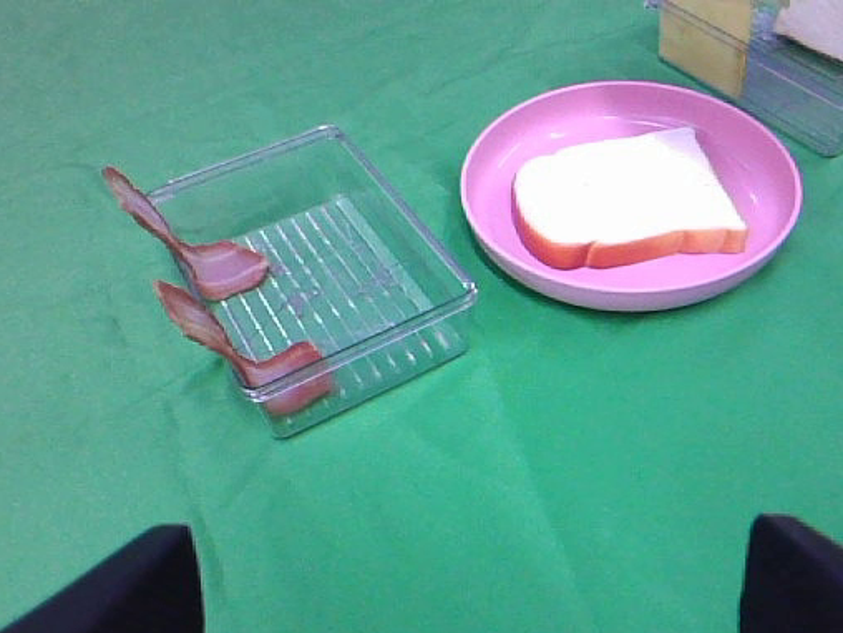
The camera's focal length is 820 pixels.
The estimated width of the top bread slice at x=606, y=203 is 5.2 inches.
